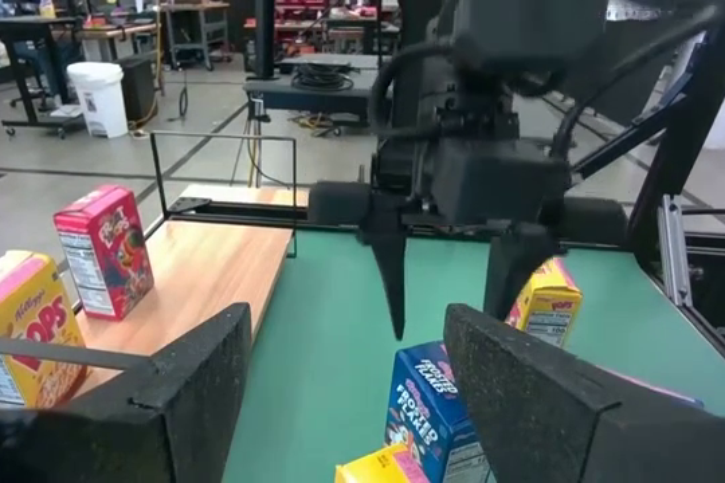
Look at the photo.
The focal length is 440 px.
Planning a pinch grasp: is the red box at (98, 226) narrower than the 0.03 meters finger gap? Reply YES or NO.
NO

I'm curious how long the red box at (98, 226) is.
~0.129 meters

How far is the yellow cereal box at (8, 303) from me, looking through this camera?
~0.297 meters

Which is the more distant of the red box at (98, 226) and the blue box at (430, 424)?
the red box

